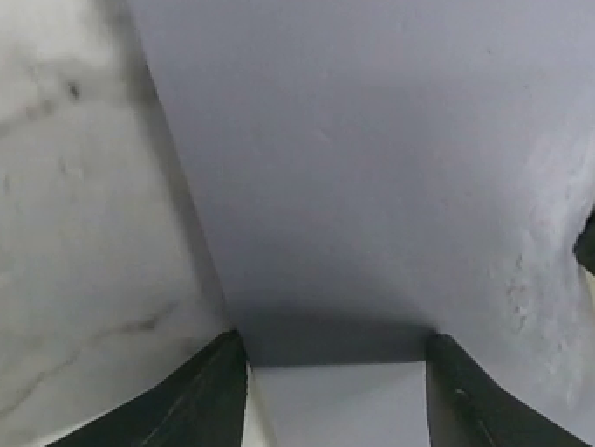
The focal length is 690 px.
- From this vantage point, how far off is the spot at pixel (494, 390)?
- Depth: 10.3 centimetres.
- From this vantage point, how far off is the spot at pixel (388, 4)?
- Depth: 11.8 centimetres.
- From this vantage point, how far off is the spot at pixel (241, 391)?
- Depth: 14.2 centimetres.
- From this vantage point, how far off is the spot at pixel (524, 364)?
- Depth: 18.4 centimetres.
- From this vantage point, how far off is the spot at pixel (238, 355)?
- Depth: 13.8 centimetres.
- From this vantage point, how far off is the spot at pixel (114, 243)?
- Depth: 13.0 centimetres.
